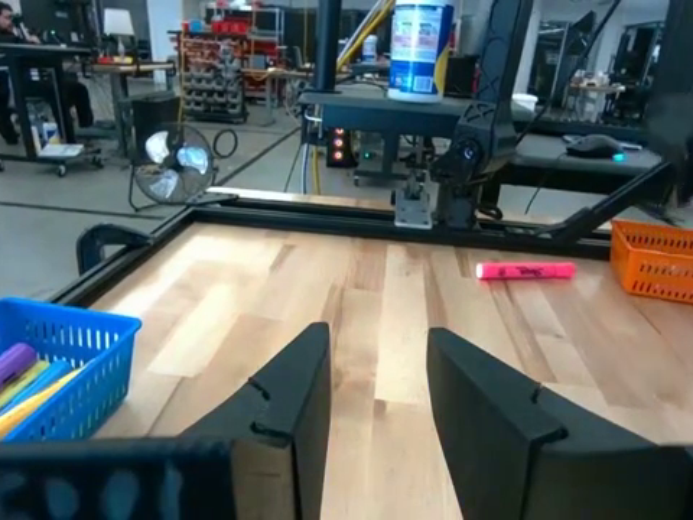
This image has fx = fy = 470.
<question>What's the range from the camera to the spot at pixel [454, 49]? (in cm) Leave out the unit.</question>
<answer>88.0</answer>
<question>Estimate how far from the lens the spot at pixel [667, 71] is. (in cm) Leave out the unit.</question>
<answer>352.8</answer>
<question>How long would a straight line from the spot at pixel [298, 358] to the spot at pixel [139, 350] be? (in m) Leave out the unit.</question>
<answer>0.335</answer>
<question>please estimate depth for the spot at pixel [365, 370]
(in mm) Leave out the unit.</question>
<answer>368</answer>
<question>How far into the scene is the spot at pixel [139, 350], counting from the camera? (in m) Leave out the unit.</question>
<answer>0.374</answer>
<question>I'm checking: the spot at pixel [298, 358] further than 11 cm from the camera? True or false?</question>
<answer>False</answer>
